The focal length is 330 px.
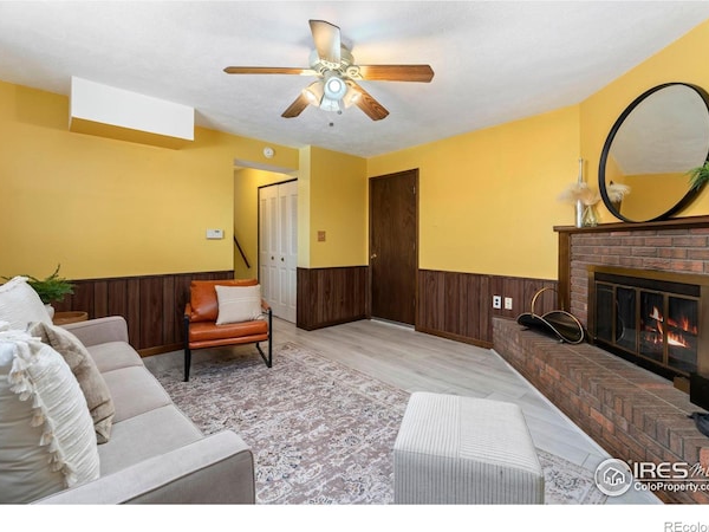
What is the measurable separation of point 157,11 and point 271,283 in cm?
400

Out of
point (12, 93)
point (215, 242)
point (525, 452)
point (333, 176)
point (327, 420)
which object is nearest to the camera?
point (525, 452)

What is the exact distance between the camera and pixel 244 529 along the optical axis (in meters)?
0.77

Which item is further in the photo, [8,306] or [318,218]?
[318,218]

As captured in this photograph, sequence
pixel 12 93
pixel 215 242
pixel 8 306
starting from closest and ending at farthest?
pixel 8 306, pixel 12 93, pixel 215 242

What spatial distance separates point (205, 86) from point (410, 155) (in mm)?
2606

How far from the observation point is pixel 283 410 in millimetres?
2301

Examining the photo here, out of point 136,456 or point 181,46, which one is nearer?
point 136,456

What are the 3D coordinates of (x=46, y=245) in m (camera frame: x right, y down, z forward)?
(-2.65, -0.18, 2.92)

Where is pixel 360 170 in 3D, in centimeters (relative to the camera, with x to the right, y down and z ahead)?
(10, -142, 497)

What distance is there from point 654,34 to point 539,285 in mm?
2045

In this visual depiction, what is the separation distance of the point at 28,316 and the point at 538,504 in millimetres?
2378

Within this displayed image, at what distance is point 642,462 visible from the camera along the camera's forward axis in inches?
61.5

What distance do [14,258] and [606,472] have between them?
14.4 feet

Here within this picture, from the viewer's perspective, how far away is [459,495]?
3.65 ft

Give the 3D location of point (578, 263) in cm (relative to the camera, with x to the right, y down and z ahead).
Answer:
(192, -3, 281)

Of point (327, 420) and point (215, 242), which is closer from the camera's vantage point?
point (327, 420)

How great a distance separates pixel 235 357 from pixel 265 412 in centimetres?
122

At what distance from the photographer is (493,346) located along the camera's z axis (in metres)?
3.53

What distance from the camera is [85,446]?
3.16 feet

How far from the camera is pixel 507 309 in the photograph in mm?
3527

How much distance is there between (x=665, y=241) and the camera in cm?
198

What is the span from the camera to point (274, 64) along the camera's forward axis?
238cm
